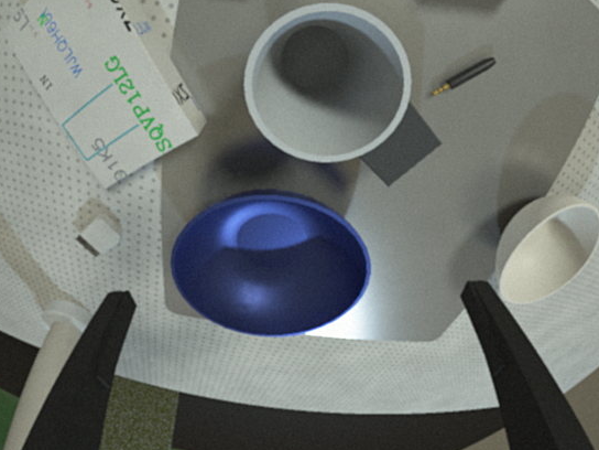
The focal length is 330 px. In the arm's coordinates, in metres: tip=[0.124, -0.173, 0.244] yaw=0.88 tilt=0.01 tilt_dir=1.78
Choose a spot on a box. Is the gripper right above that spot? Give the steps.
Box: at (102, 70)
Where the gripper would land: (292, 125)
Gap right in the image ≈ -0.113 m
Gap up in the image ≈ 0.056 m
Image right, in the arm's axes = (cos(yaw), sin(yaw)) = (cos(0.88), sin(0.88)) = (0.637, 0.771)
Image up, in the arm's axes = (-sin(yaw), cos(yaw)) = (-0.771, 0.637)
Move = gap right × image right + gap up × image up = -0.113 × (0.637, 0.771) + 0.056 × (-0.771, 0.637) = (-0.115, -0.051) m
Target = tip + move = (0.124, -0.173) + (-0.115, -0.051) = (0.009, -0.224) m
Length of the move = √((-0.115)² + (-0.051)²) = 0.126 m
Lined up (within 0.02 m)? 0.126 ≥ 0.02, so no
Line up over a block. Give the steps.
Block: at (402, 148)
Where the gripper would land: (292, 125)
Gap right in the image ≈ 0.062 m
Gap up in the image ≈ 0.002 m
Image right, in the arm's axes = (cos(yaw), sin(yaw)) = (cos(0.88), sin(0.88)) = (0.637, 0.771)
Image up, in the arm's axes = (-sin(yaw), cos(yaw)) = (-0.771, 0.637)
Move = gap right × image right + gap up × image up = 0.062 × (0.637, 0.771) + 0.002 × (-0.771, 0.637) = (0.038, 0.049) m
Target = tip + move = (0.124, -0.173) + (0.038, 0.049) = (0.162, -0.124) m
Length of the move = √(0.038² + 0.049²) = 0.062 m
Lined up before the move (within 0.02 m)? 0.062 ≥ 0.02, so no
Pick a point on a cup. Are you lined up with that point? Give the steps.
Cup: at (327, 82)
Where the gripper would land: (292, 125)
Gap right in the image ≈ 0.022 m
Gap up in the image ≈ 0.031 m
Image right, in the arm's axes = (cos(yaw), sin(yaw)) = (cos(0.88), sin(0.88)) = (0.637, 0.771)
Image up, in the arm's axes = (-sin(yaw), cos(yaw)) = (-0.771, 0.637)
Move = gap right × image right + gap up × image up = 0.022 × (0.637, 0.771) + 0.031 × (-0.771, 0.637) = (-0.010, 0.037) m
Target = tip + move = (0.124, -0.173) + (-0.010, 0.037) = (0.114, -0.136) m
Length of the move = √((-0.010)² + 0.037²) = 0.038 m
Lined up (within 0.02 m)? 0.038 ≥ 0.02, so no
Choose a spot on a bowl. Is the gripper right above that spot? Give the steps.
Bowl: at (270, 264)
Where the gripper would land: (292, 125)
Gap right in the image ≈ -0.023 m
Gap up in the image ≈ -0.123 m
Image right, in the arm's axes = (cos(yaw), sin(yaw)) = (cos(0.88), sin(0.88)) = (0.637, 0.771)
Image up, in the arm's axes = (-sin(yaw), cos(yaw)) = (-0.771, 0.637)
Move = gap right × image right + gap up × image up = -0.023 × (0.637, 0.771) + (-0.123) × (-0.771, 0.637) = (0.080, -0.096) m
Target = tip + move = (0.124, -0.173) + (0.080, -0.096) = (0.204, -0.269) m
Length of the move = √(0.080² + (-0.096)²) = 0.125 m
Lined up (within 0.02 m)? 0.125 ≥ 0.02, so no
